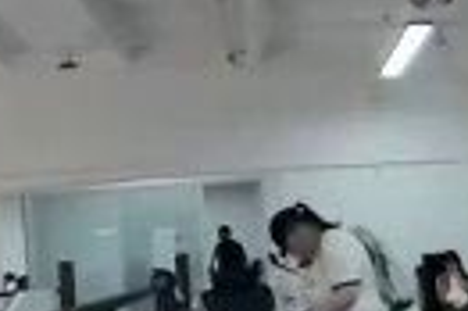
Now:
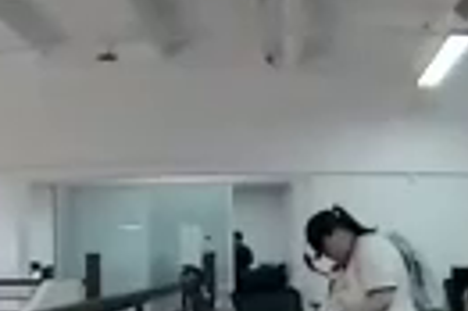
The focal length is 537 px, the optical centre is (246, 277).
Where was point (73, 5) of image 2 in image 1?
[32, 14]
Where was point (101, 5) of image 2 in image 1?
[60, 13]
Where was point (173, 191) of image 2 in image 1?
[141, 194]
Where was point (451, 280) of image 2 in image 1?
[423, 267]
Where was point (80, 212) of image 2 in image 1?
[51, 221]
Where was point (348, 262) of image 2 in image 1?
[313, 258]
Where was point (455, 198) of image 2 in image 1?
[421, 186]
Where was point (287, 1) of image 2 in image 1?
[245, 0]
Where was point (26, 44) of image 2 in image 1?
out of view
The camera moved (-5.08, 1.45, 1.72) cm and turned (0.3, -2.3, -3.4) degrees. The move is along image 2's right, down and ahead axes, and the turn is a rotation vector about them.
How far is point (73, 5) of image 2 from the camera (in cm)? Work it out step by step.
Match in image 1: (32, 14)
Lens distortion: too large to triangulate
Depth ≈ 504.2 cm
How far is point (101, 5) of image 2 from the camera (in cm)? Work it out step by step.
Match in image 1: (60, 13)
Lens distortion: too large to triangulate
Depth ≈ 504.2 cm
